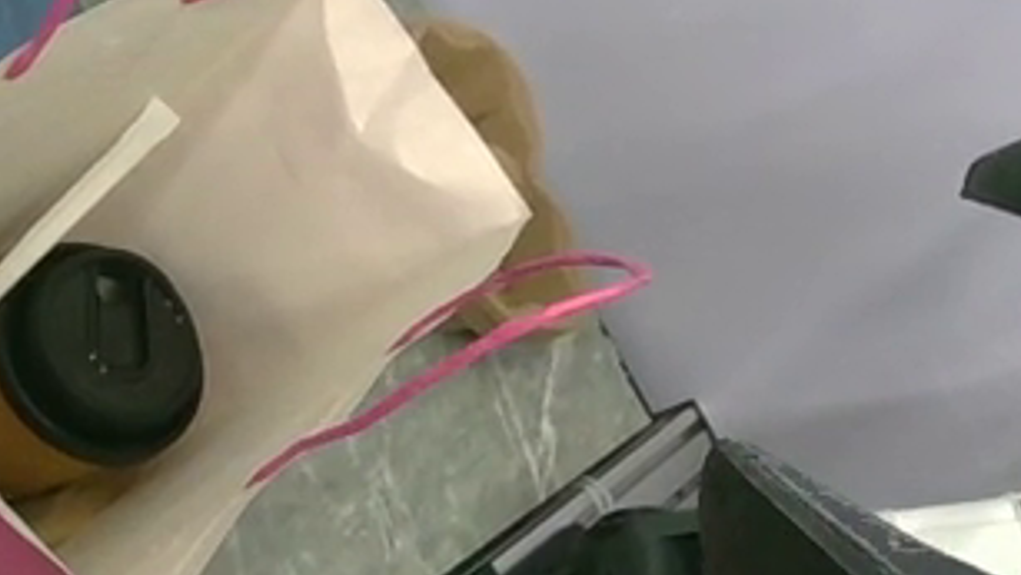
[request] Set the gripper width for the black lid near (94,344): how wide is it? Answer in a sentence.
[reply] The breadth of the black lid near (94,344) is about 8.0 cm.
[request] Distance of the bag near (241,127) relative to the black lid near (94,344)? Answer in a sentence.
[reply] Measured in 3D, the distance from the black lid near (94,344) to the bag near (241,127) is 9.6 cm.
